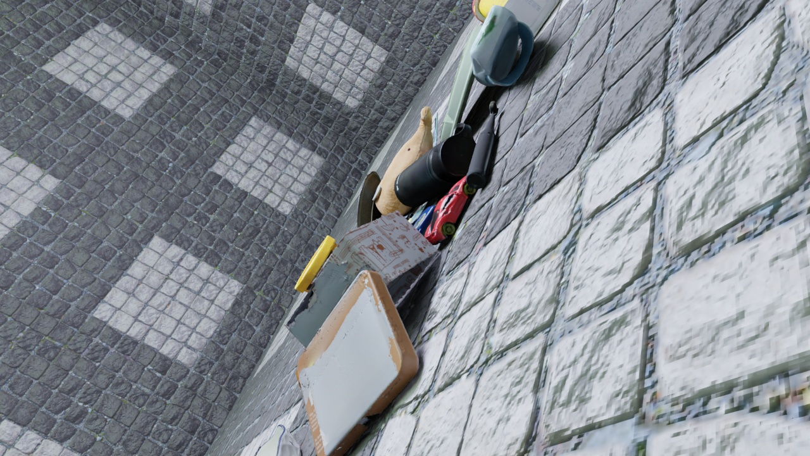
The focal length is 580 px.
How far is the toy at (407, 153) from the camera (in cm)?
109.6
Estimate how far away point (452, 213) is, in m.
0.73
